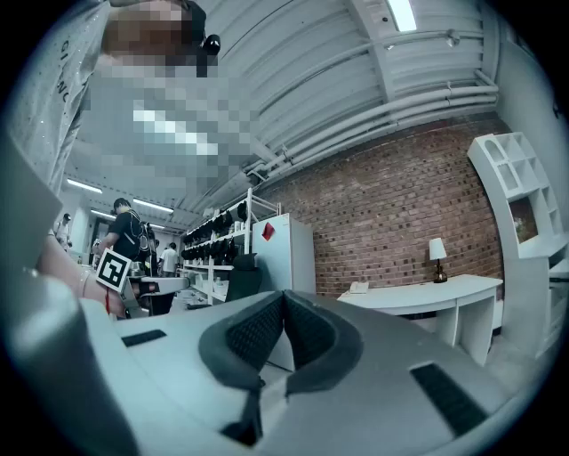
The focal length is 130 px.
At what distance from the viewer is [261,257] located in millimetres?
1330

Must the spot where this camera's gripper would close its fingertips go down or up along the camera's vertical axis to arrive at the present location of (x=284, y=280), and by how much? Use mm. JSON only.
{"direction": "down", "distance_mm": 412}

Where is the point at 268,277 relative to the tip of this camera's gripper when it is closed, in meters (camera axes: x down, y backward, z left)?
(0.433, -1.120, 0.139)

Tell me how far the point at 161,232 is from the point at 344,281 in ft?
23.880

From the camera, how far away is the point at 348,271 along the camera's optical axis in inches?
52.67

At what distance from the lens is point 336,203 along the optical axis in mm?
1593

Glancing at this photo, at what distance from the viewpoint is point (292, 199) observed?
6.731ft

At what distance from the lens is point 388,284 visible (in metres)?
1.057

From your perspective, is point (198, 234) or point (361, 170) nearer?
point (361, 170)

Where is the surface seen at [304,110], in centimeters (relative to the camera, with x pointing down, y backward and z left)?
(-151.1, -143.5, -27.6)

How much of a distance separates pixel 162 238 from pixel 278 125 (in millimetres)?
6741

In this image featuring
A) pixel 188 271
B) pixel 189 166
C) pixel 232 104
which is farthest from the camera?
pixel 188 271

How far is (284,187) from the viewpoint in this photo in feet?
7.234

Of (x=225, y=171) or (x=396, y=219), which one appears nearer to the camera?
(x=396, y=219)

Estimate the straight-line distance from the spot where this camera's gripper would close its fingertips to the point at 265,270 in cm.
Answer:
123.1

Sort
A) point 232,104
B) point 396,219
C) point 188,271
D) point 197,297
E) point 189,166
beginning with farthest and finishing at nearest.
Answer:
point 188,271, point 189,166, point 197,297, point 232,104, point 396,219

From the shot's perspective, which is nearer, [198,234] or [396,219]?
[396,219]

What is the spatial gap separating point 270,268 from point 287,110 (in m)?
1.919

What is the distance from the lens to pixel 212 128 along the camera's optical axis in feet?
5.252

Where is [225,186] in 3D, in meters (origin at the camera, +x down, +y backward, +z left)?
(-0.784, -2.484, 1.148)

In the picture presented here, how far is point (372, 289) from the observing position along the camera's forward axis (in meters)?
1.093

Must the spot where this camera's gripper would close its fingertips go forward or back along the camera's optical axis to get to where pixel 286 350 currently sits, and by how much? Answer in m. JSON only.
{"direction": "forward", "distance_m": 0.827}

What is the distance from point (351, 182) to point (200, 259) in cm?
281.2

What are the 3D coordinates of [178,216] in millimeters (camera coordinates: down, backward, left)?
(-355, -4354, 4001)

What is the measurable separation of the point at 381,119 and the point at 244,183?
2344 millimetres

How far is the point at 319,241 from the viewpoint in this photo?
1.633 metres

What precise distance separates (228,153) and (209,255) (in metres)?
1.755
